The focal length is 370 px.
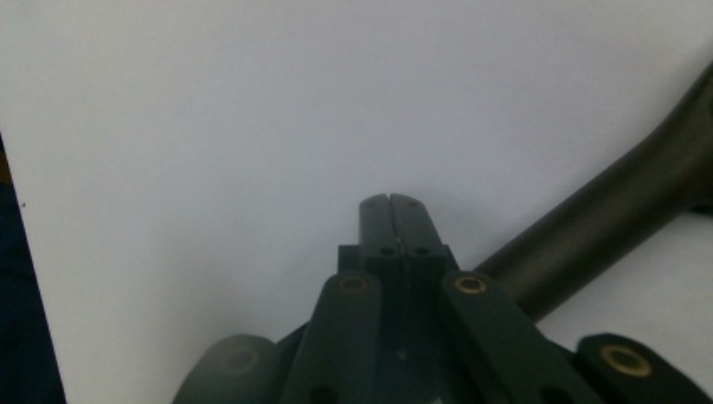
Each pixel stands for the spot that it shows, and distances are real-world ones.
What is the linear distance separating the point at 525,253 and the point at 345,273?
0.133ft

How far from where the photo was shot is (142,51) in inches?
6.67

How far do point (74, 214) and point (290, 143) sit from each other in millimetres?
98

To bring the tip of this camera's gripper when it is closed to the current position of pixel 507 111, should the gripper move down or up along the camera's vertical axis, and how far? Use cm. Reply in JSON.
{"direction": "up", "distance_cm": 3.5}

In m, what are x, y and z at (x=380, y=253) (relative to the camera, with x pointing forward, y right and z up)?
(0.077, 0.005, -0.011)

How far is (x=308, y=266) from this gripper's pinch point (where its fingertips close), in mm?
29

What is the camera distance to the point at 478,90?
122 mm

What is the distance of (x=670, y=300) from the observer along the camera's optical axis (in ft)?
0.305

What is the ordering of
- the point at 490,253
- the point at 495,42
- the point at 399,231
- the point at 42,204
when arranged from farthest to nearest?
the point at 42,204, the point at 495,42, the point at 490,253, the point at 399,231

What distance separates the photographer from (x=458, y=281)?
0.231 ft

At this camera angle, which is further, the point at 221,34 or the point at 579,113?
the point at 221,34

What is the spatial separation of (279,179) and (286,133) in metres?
0.018

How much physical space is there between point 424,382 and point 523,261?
34 millimetres

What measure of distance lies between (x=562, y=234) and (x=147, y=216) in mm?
141

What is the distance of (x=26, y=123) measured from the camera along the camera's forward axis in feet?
0.574

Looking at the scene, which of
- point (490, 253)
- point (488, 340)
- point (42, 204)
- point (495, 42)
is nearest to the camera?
point (488, 340)

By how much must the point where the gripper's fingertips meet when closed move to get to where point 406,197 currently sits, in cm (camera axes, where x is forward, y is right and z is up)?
(0.4, 0.7, 0.8)

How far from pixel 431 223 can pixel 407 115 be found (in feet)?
0.172

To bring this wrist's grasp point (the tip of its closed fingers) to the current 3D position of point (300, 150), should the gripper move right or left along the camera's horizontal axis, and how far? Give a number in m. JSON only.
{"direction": "left", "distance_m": 0.029}

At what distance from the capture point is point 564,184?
107 mm

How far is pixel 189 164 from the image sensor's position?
0.143 m

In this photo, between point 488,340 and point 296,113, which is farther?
point 296,113

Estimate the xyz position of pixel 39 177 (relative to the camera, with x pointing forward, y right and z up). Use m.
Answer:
(0.162, -0.141, 0.011)

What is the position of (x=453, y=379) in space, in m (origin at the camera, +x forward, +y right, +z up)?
(0.066, 0.018, -0.032)

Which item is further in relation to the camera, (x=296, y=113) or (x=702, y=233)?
(x=296, y=113)

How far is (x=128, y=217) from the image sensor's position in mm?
143

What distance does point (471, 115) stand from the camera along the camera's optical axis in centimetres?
12.0
